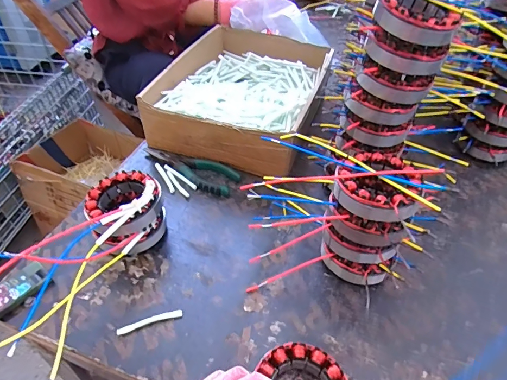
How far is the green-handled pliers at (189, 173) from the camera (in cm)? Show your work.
Edges: (145, 150), (240, 180)
Real size parallel to the image plane ≈ 14.9 cm
Apparent size = √((240 - 145)² + (180 - 150)²) = 100 px
Focal length ≈ 380 px
Distance from the camera = focal length × real size / apparent size = 380 × 14.9 / 100 = 56.6 cm
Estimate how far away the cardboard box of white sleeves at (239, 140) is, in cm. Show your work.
Edges: (148, 84), (309, 126)
Real size parallel to the image plane ≈ 29.4 cm
Apparent size = √((309 - 148)² + (126 - 84)²) = 166 px
Distance from the camera = focal length × real size / apparent size = 380 × 29.4 / 166 = 67.3 cm
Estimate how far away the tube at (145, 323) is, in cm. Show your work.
Edges: (116, 332), (182, 311)
Real size parallel to the image plane ≈ 7.3 cm
Apparent size = √((182 - 116)² + (332 - 311)²) = 69 px
Distance from the camera = focal length × real size / apparent size = 380 × 7.3 / 69 = 40.2 cm
